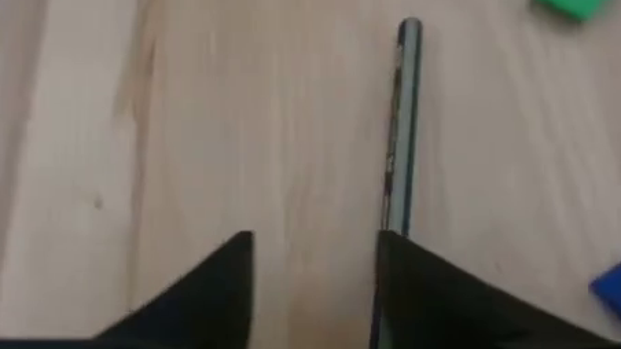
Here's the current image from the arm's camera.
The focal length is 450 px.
From the look of it, point [456, 231] is 128mm from the camera.
From where the picture was taken, the thin dark pen near [397, 128] is about 138mm away.
Point [43, 199] appears at a camera distance of 141mm.
The real-world distance between point [114, 177] and the thin dark pen near [397, 128] is approximately 92mm.
Point [432, 180] has a depth from the camera of 133mm.
The distance from the camera to point [460, 144] is 135mm.
Measured from the camera, point [175, 41] is 156mm away.
